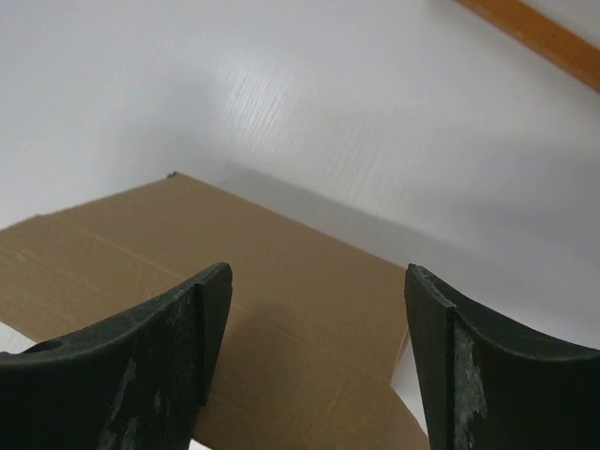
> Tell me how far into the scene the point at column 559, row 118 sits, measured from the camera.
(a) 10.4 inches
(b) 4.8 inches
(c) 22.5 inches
a
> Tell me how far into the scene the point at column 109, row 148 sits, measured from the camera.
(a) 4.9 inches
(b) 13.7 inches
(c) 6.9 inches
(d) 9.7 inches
b
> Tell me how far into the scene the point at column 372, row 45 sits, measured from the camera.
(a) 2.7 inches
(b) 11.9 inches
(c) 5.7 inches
b
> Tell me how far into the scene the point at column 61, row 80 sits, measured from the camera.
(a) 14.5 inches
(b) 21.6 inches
a
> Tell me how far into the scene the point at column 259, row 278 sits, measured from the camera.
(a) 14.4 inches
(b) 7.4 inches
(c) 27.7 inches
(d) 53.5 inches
b
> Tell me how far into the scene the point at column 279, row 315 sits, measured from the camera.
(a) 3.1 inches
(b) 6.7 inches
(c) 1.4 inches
b
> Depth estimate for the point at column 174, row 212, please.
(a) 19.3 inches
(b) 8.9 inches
b
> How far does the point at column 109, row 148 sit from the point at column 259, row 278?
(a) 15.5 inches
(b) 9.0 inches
b
